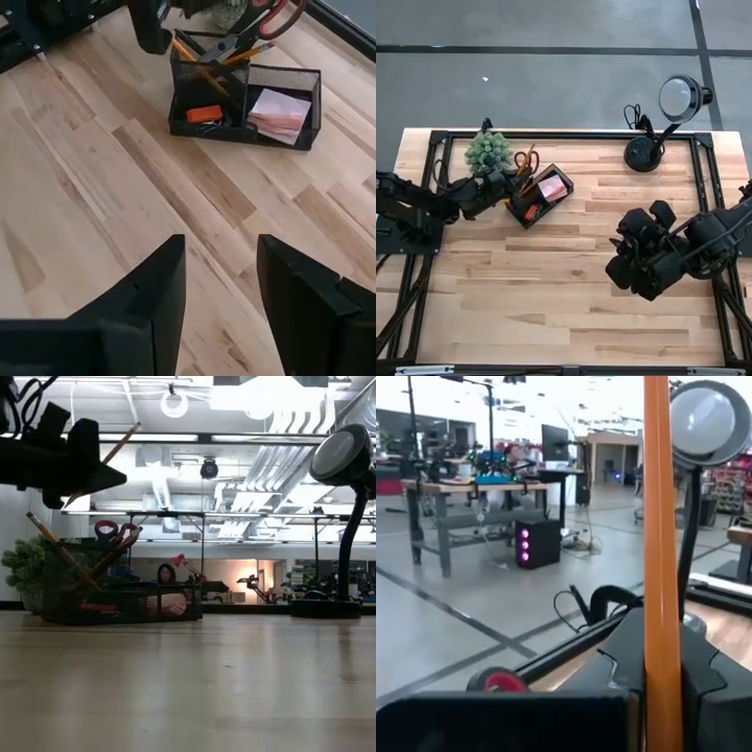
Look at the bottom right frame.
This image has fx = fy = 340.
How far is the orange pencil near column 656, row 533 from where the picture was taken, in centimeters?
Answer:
7.9
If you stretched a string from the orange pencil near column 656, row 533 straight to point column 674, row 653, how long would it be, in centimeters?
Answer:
2.8
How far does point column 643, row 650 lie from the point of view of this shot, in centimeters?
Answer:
7.3
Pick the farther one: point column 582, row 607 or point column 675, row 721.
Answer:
point column 582, row 607
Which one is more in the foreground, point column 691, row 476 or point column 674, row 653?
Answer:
point column 674, row 653
